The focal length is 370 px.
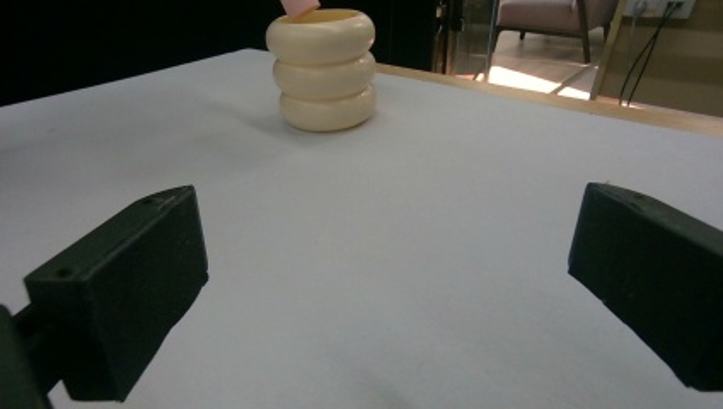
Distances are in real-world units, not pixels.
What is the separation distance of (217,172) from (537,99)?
391mm

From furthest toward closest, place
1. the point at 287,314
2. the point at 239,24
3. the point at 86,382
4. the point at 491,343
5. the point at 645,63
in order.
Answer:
the point at 645,63 → the point at 239,24 → the point at 287,314 → the point at 491,343 → the point at 86,382

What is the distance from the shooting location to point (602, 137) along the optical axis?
328 mm

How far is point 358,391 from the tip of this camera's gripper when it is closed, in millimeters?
83

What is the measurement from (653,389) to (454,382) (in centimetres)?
7.8

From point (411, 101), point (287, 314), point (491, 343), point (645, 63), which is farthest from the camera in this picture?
point (645, 63)

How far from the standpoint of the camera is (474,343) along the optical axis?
0.554 ft

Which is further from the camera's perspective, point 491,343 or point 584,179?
point 584,179

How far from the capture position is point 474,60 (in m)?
1.925

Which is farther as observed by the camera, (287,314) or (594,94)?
(594,94)

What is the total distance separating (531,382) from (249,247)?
16.9 cm

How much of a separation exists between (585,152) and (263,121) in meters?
0.313

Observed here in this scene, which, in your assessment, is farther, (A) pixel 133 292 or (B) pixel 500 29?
(B) pixel 500 29

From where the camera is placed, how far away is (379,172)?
30.1 cm

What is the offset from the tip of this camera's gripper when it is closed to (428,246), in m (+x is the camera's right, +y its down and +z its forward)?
(0.032, 0.019, 0.112)

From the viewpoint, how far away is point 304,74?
1.101 feet

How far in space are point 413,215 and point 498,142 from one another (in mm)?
134

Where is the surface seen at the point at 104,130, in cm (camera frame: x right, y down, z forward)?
(-28.4, -8.2, 40.9)

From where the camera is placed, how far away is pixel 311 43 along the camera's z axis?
0.317 meters

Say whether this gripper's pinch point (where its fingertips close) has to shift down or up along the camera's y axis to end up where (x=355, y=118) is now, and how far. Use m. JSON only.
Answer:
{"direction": "up", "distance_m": 0.091}

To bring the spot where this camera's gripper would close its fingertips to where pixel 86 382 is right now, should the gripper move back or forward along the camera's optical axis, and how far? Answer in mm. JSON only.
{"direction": "back", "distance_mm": 52}

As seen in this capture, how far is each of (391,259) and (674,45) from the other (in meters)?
1.451

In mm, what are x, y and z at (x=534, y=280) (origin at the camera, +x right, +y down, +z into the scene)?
(93, 41, 198)

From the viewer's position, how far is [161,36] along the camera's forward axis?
81.2 centimetres

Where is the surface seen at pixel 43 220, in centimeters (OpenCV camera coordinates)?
(-23.5, 1.2, 27.2)

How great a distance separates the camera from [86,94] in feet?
1.708

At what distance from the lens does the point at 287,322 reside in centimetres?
18.5
